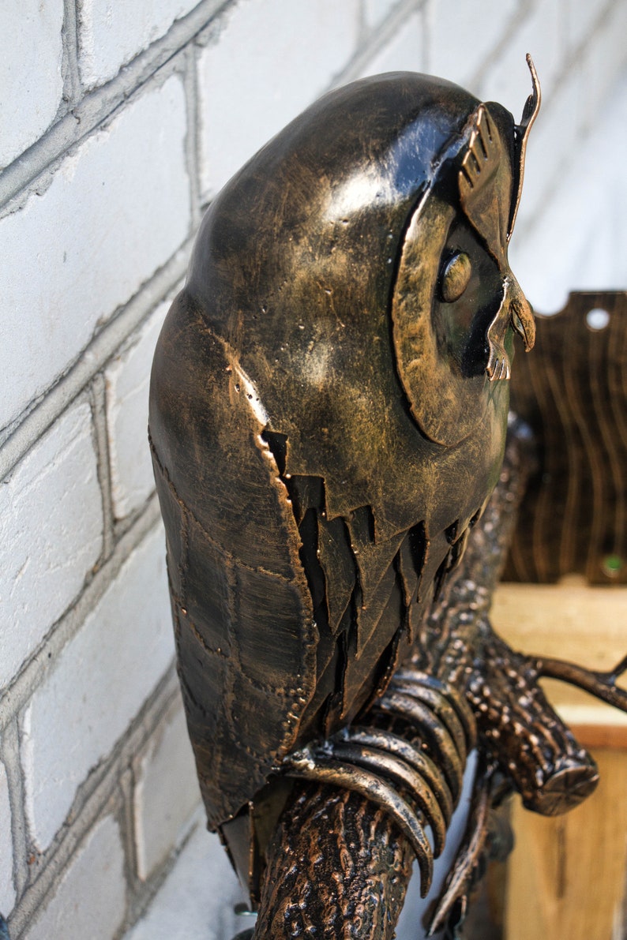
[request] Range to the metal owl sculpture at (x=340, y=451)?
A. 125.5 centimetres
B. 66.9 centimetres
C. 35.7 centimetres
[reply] B
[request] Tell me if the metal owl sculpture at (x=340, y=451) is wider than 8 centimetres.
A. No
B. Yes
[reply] B
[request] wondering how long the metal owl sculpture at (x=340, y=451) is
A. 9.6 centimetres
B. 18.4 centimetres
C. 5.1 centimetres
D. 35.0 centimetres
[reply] D
